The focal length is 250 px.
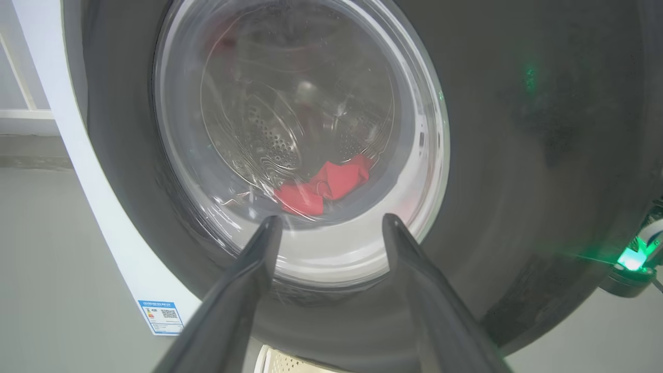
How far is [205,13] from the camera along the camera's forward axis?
0.857 feet

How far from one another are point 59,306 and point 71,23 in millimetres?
711

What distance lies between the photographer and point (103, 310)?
0.58 meters

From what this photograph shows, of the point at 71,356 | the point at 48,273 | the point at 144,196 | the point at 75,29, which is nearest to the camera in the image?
the point at 75,29

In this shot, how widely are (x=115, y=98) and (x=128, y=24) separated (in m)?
0.08

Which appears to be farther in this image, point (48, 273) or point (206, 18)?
point (48, 273)

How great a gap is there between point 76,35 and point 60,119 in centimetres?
11.1

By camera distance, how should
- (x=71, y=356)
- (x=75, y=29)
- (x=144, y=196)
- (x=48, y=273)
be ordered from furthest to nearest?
(x=48, y=273) → (x=71, y=356) → (x=144, y=196) → (x=75, y=29)

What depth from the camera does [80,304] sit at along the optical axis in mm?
583

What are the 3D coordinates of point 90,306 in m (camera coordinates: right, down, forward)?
(-0.581, 0.301, 0.582)

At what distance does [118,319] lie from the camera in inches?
22.03

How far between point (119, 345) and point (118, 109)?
537 mm

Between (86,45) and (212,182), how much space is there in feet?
0.67

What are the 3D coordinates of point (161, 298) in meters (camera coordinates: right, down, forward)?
(-0.308, 0.212, 0.452)

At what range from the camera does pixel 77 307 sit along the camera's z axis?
57.4 cm

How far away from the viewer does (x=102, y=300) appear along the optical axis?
59.7 centimetres

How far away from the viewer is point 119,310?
1.906 ft

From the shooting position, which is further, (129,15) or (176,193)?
(176,193)

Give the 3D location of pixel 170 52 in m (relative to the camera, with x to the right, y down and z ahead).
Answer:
(-0.178, -0.143, 0.274)

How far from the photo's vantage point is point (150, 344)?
20.40 inches

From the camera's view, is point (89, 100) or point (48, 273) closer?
point (89, 100)

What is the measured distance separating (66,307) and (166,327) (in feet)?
1.04

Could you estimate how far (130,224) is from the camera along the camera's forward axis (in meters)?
0.36
